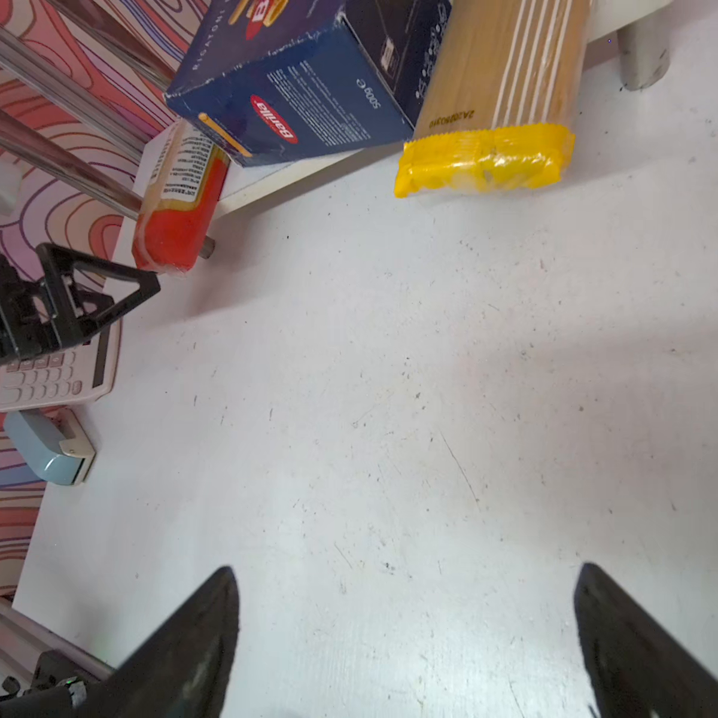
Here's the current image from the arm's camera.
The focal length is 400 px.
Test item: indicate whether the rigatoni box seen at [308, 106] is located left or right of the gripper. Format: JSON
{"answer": "left"}
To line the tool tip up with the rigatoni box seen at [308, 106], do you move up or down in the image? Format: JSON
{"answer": "up"}
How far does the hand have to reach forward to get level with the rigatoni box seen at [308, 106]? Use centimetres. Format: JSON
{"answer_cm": 23.1}
